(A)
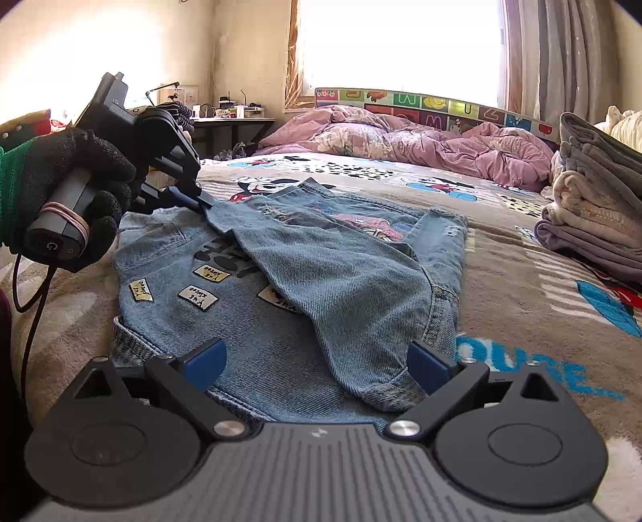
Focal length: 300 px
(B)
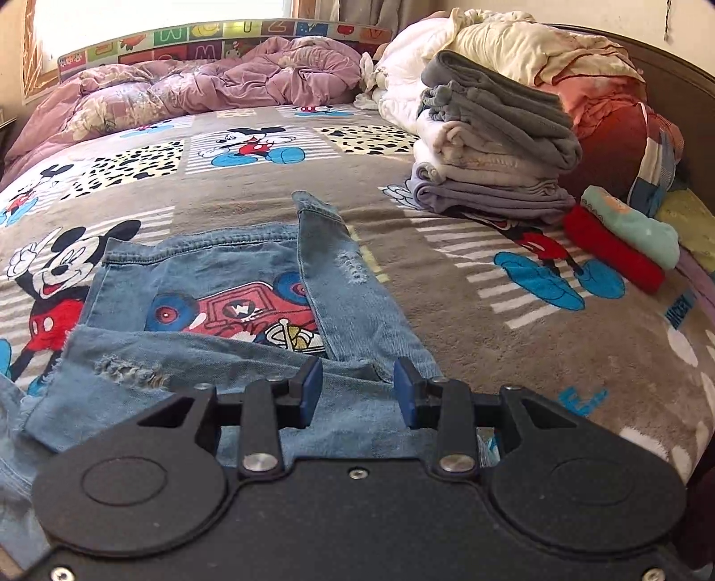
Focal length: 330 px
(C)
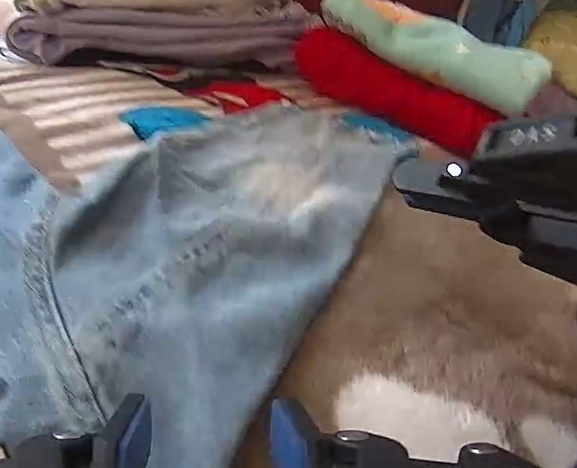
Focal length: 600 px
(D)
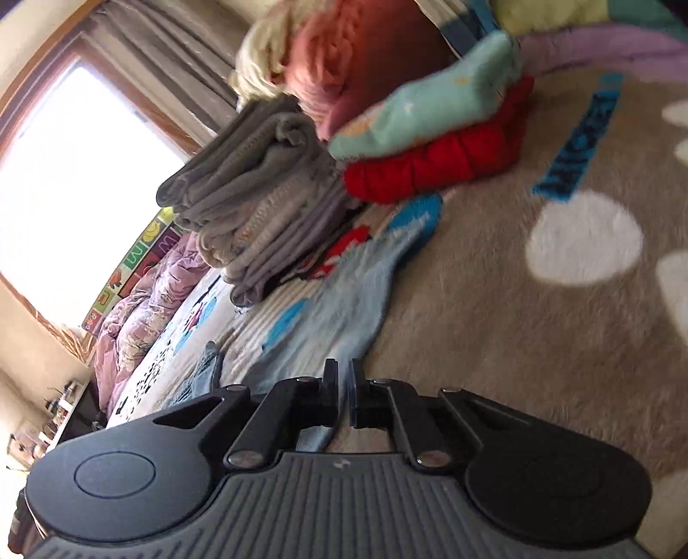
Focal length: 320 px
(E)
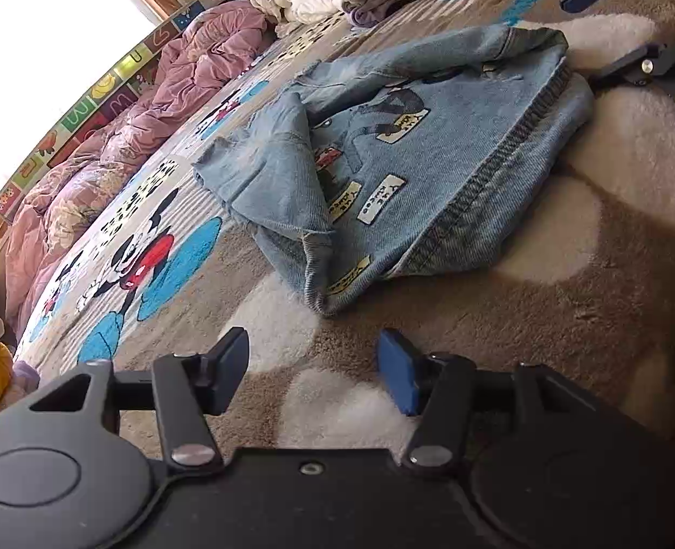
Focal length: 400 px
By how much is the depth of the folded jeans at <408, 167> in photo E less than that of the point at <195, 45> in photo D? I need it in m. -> 1.05
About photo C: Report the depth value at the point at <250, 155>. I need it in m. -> 0.34
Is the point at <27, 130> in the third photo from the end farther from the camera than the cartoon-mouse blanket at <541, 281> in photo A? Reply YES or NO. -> YES
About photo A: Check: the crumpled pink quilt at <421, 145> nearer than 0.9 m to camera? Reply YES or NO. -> NO
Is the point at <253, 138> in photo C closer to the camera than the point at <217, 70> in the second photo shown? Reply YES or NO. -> YES
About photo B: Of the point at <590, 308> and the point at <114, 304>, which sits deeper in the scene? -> point at <590, 308>
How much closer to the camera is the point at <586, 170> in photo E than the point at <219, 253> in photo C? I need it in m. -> 0.11
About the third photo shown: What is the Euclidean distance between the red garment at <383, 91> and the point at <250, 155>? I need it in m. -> 0.17
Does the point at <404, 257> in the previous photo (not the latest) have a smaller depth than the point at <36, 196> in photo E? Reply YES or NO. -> YES
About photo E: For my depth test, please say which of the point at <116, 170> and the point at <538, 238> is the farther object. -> point at <116, 170>
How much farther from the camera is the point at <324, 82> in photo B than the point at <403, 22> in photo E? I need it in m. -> 0.64
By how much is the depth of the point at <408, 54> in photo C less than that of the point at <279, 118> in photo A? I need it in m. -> 1.46
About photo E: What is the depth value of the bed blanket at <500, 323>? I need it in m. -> 0.13
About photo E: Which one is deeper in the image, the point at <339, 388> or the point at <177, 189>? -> point at <177, 189>
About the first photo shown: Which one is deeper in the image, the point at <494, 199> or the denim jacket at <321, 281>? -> point at <494, 199>
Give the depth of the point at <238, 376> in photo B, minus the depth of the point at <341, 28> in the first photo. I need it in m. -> -1.32
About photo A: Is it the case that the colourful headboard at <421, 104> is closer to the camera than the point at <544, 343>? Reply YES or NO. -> NO
